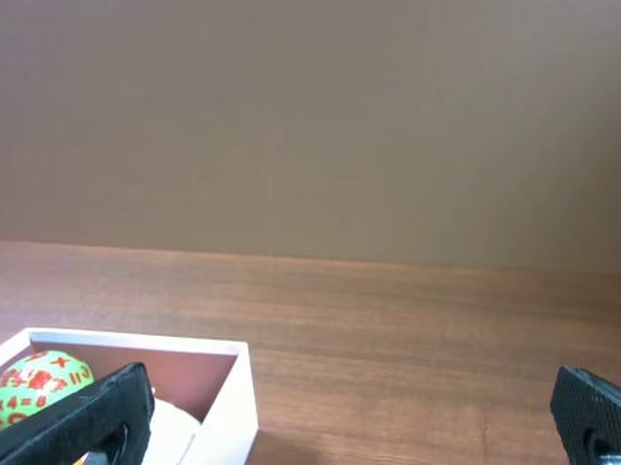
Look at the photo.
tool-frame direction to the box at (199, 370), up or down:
down
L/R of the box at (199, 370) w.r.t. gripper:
left
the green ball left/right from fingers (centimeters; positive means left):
23.3
